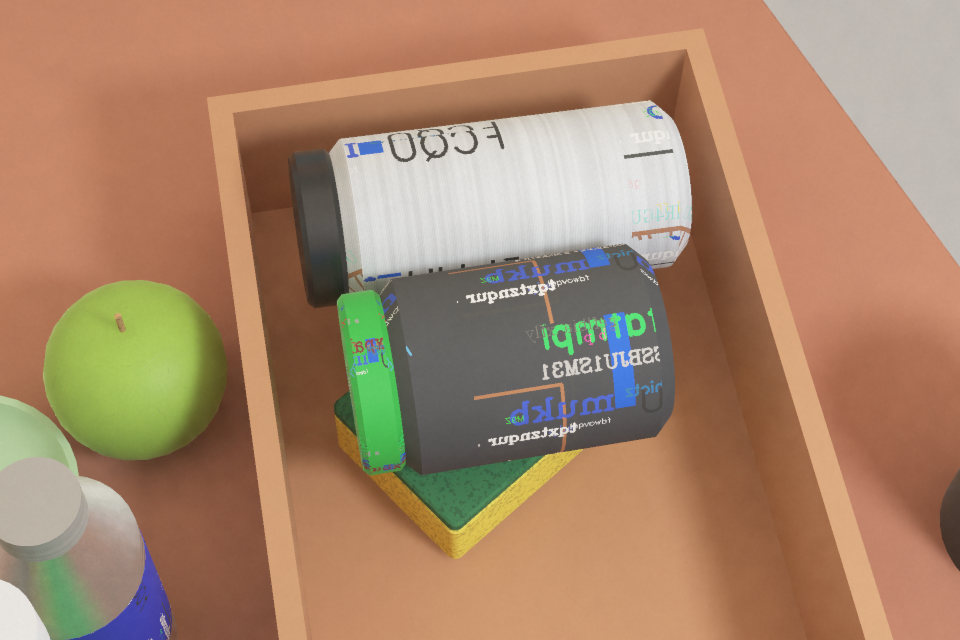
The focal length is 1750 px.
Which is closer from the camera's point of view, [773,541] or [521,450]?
[521,450]

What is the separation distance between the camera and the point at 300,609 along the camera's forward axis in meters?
0.584

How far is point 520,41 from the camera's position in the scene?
79.6 cm

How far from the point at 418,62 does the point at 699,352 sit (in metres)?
0.190

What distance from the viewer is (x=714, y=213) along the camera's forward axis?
27.43 inches

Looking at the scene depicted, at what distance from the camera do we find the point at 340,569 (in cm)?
66.7

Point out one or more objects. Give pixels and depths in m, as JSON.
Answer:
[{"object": "bottle", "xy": [79, 556], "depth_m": 0.554}]

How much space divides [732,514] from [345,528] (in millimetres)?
150

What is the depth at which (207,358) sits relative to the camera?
2.162ft

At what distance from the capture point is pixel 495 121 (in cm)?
65.9

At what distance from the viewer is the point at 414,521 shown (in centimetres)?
67.4

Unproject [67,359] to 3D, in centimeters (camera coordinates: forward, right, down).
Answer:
(64.8, -15.2, 1.5)

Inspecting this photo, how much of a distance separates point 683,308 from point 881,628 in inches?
7.28

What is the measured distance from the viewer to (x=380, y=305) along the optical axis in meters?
0.611

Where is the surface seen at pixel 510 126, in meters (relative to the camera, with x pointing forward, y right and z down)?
(0.652, 0.011, -0.072)

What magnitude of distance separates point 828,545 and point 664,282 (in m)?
0.161

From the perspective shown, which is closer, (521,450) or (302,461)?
(521,450)

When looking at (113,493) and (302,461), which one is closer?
(113,493)
